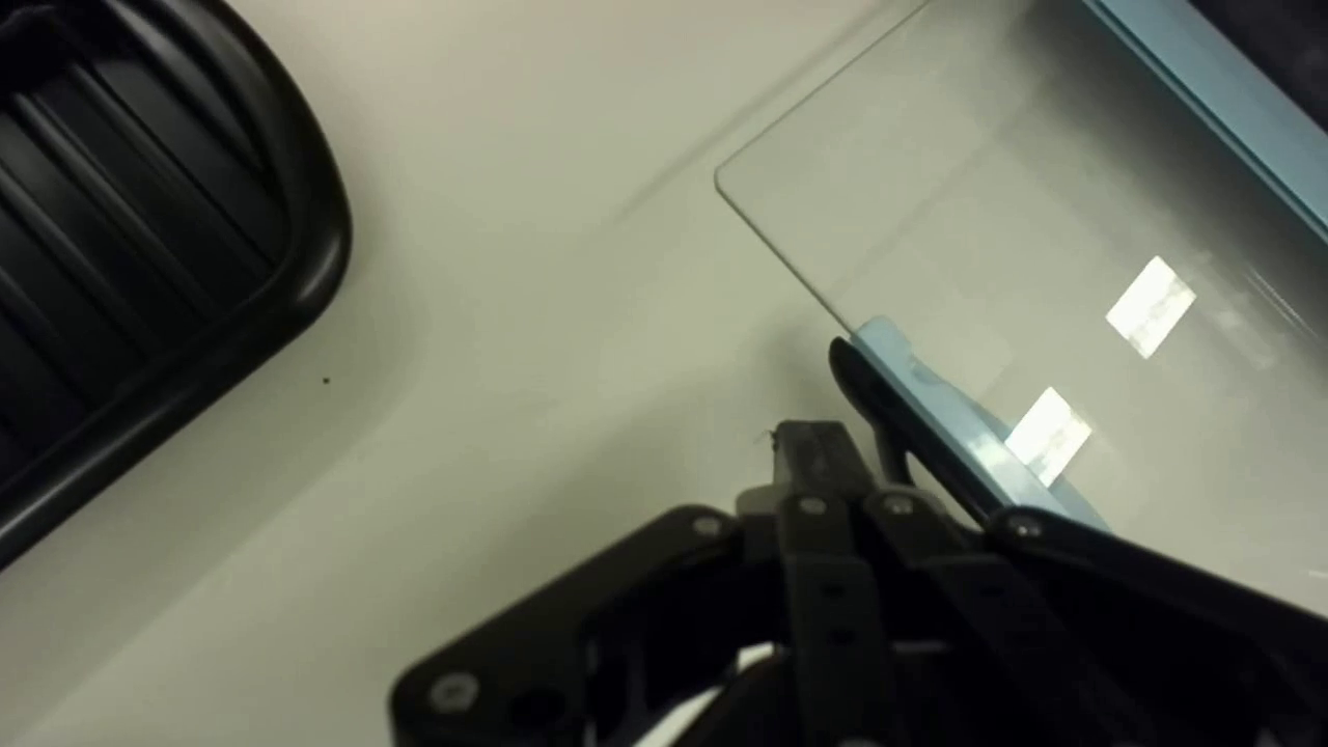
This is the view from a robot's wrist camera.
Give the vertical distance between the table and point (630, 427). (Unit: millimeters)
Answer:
Approx. 0mm
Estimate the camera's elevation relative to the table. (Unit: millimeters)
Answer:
Approx. 216mm
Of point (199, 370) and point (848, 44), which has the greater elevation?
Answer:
Point (199, 370)
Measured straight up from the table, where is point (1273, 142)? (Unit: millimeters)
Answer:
Approx. 30mm
